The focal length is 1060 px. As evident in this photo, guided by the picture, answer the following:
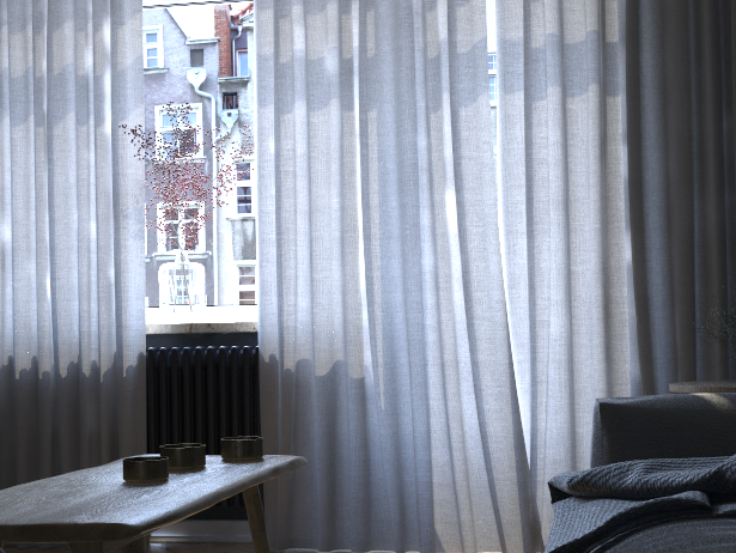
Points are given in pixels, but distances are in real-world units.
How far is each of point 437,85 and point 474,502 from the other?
1.47m

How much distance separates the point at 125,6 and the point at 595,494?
2718 millimetres

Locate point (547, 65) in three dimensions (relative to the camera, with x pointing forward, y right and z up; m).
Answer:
(3.77, 0.63, 0.74)

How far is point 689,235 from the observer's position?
360 cm

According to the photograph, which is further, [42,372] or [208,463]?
[42,372]

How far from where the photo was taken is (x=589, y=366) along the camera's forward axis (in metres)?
3.65

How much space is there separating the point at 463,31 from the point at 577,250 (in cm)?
87

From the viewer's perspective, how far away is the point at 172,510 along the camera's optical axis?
47.9 inches

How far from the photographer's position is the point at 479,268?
369cm

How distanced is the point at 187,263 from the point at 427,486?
128 centimetres

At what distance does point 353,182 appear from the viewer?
3.81 metres

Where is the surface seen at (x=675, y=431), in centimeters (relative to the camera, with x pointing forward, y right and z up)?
(246, 72, -36)

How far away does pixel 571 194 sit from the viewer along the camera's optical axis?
368 centimetres

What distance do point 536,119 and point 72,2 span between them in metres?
1.81

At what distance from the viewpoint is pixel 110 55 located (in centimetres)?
401

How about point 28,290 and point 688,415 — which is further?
point 28,290

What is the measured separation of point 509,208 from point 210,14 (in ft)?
5.11

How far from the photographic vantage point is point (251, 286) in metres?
4.30

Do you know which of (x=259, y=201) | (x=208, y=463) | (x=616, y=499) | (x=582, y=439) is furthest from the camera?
(x=259, y=201)

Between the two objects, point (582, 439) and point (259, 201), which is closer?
point (582, 439)

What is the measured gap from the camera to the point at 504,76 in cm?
378

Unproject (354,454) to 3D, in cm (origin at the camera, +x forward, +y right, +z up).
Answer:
(374, -5, -63)

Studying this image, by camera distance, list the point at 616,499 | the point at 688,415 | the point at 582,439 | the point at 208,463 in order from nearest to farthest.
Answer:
the point at 208,463
the point at 616,499
the point at 688,415
the point at 582,439
